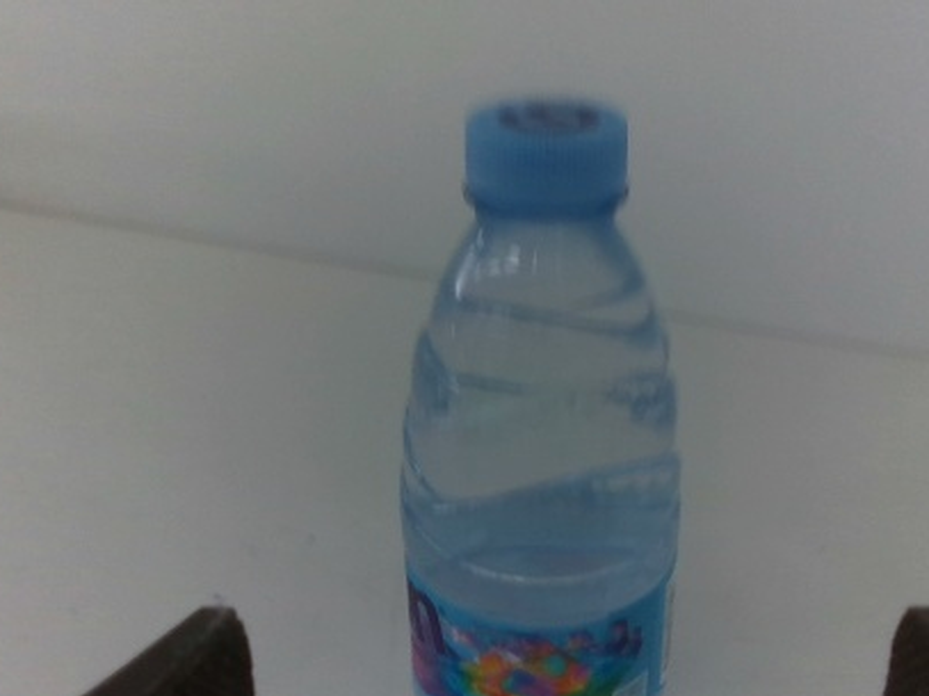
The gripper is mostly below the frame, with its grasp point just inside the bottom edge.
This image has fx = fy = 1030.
Operator: Say how far the tool tip is from the bottle at <542, 457>. [mm] Just the number.
Robot: 91
